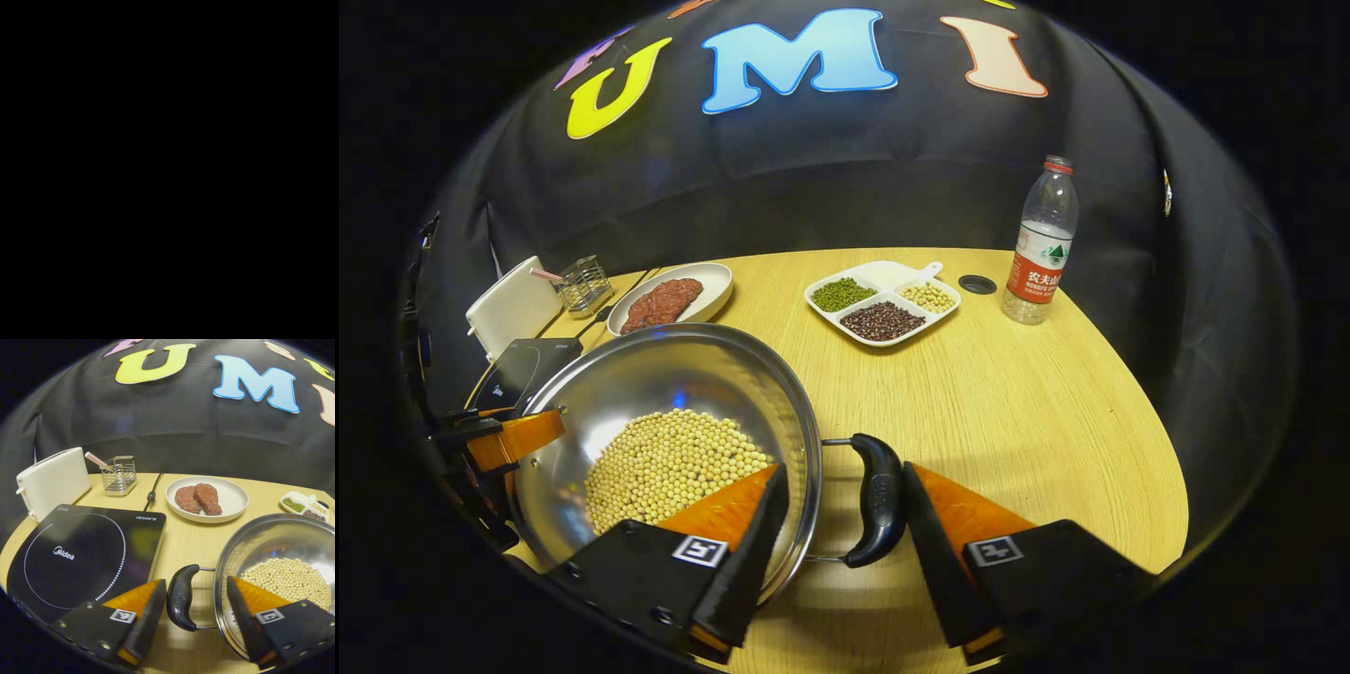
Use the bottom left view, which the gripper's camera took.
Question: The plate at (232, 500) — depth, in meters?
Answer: The plate at (232, 500) sits about 0.379 m away.

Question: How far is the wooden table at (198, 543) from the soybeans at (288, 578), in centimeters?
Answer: 18.4 cm

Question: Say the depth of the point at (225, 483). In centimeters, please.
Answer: The camera is 42.5 cm from the point at (225, 483).

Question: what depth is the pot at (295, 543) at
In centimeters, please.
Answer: 18.2 cm, roughly.

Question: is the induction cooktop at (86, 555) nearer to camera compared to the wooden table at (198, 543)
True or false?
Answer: true

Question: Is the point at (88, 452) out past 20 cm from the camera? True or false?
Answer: true

